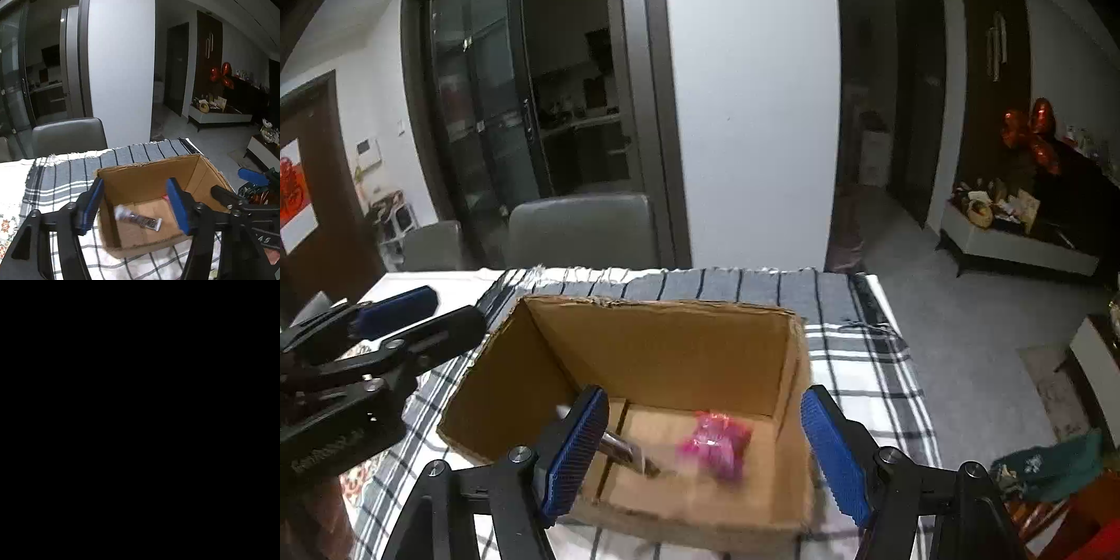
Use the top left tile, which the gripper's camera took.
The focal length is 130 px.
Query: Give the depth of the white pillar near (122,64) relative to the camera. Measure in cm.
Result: 103.4 cm
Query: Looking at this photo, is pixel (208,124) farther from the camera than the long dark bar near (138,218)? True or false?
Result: True
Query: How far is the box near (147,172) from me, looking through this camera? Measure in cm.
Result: 26.2 cm
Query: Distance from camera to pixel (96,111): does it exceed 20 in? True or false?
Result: True
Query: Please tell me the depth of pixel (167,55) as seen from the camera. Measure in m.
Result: 2.782 m
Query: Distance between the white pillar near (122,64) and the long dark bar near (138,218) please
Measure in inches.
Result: 45.4 in
